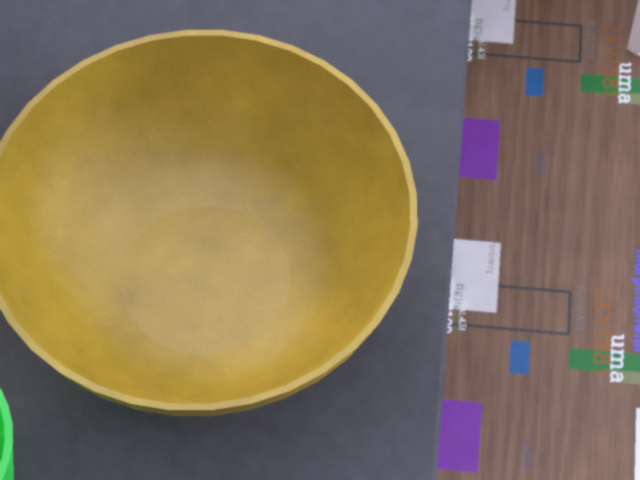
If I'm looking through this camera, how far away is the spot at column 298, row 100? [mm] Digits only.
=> 894
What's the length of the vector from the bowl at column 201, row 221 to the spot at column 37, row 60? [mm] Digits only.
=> 124
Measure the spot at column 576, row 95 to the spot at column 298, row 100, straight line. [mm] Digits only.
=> 1061
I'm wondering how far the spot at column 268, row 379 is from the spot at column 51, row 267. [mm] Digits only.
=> 111
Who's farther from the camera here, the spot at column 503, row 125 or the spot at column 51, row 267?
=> spot at column 503, row 125
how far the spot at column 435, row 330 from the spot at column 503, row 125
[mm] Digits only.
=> 1036
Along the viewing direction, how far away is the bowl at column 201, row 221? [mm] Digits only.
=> 909
